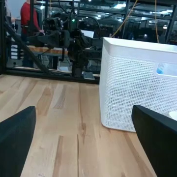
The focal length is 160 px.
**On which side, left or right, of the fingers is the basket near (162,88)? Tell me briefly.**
Easy: right.

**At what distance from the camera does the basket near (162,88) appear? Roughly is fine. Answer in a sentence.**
That's 0.40 metres.

